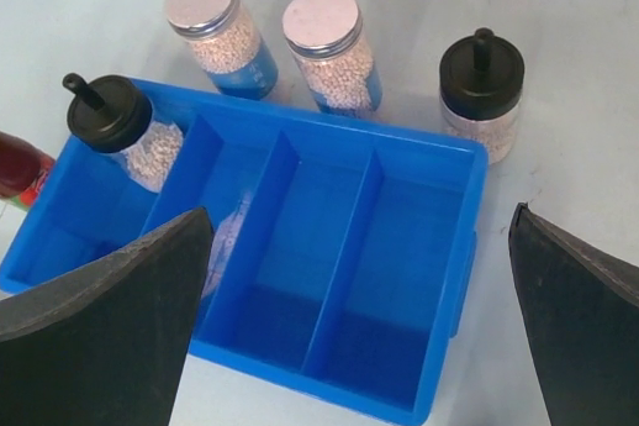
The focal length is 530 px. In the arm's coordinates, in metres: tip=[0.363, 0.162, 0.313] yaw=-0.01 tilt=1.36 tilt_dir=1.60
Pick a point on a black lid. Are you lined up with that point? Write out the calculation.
Black lid: pixel (480, 67)
Spot straight below the gripper: (423, 339)
Offset right in the picture ≈ 0.053 m
Offset up in the picture ≈ 0.178 m
Picture right, in the arm's axes = (cos(yaw), sin(yaw)) = (cos(-0.01), sin(-0.01)) = (1.000, -0.010)
Picture up, in the arm's axes = (-sin(yaw), cos(yaw)) = (0.010, 1.000)
Move = offset right · picture right + offset up · picture up = 0.053 · (1.000, -0.010) + 0.178 · (0.010, 1.000) = (0.055, 0.177) m
New position = tip + move = (0.363, 0.162) + (0.055, 0.177) = (0.418, 0.339) m
Length of the move = √(0.055² + 0.177²) = 0.185 m
Lined up (within 0.02 m)? 0.185 ≥ 0.02, so no
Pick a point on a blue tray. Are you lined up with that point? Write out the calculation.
Blue tray: pixel (338, 196)
Spot straight below the gripper: (423, 339)
Offset right in the picture ≈ -0.074 m
Offset up in the picture ≈ 0.135 m
Picture right, in the arm's axes = (cos(yaw), sin(yaw)) = (cos(-0.01), sin(-0.01)) = (1.000, -0.010)
Picture up, in the arm's axes = (-sin(yaw), cos(yaw)) = (0.010, 1.000)
Move = offset right · picture right + offset up · picture up = -0.074 · (1.000, -0.010) + 0.135 · (0.010, 1.000) = (-0.073, 0.136) m
New position = tip + move = (0.363, 0.162) + (-0.073, 0.136) = (0.290, 0.298) m
Length of the move = √((-0.073)² + 0.136²) = 0.154 m
Lined up (within 0.02 m)? 0.154 ≥ 0.02, so no
